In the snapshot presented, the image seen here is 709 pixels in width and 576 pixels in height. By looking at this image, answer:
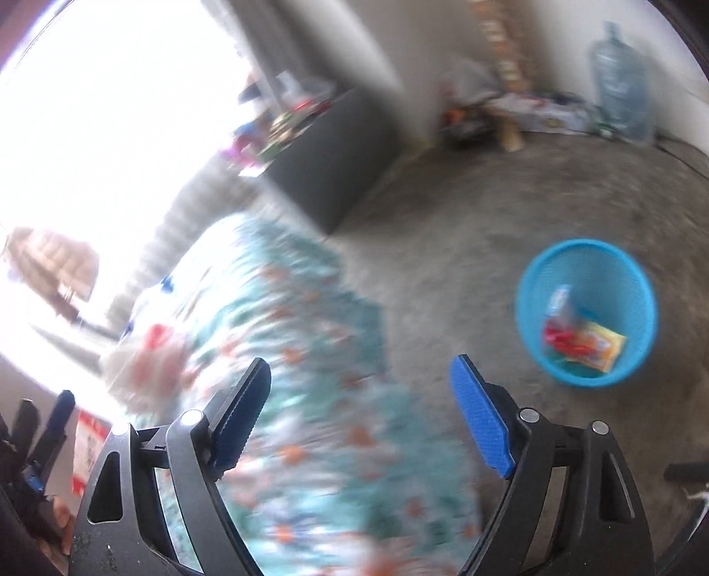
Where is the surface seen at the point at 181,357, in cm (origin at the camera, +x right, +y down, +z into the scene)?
(-23.7, 8.6, 29.4)

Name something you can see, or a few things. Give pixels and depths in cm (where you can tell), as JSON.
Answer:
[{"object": "grey cabinet", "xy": [328, 173], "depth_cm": 102.9}, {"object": "yellow-orange snack packet", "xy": [601, 346]}, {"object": "pale carton", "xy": [559, 299], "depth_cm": 43.1}, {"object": "grey concrete floor", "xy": [465, 231], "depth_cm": 80.0}]

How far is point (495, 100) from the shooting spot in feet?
2.865

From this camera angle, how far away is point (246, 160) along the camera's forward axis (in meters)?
1.001

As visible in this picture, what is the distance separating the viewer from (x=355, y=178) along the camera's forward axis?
1111mm

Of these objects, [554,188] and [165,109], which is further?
[165,109]

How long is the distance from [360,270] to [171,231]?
184.9 centimetres

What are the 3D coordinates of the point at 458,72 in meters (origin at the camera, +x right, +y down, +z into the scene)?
(0.435, -0.996, 0.882)

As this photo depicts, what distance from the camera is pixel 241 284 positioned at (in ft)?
1.060

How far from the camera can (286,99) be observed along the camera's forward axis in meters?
1.000

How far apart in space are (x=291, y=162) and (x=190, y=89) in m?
1.553

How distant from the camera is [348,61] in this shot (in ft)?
3.024

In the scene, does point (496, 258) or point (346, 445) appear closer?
point (346, 445)

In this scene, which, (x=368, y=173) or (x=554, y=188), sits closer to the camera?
(x=554, y=188)

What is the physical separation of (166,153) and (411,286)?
82.15 inches

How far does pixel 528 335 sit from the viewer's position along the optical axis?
41.5cm

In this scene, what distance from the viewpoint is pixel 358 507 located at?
0.480 feet

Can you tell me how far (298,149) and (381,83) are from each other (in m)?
0.496
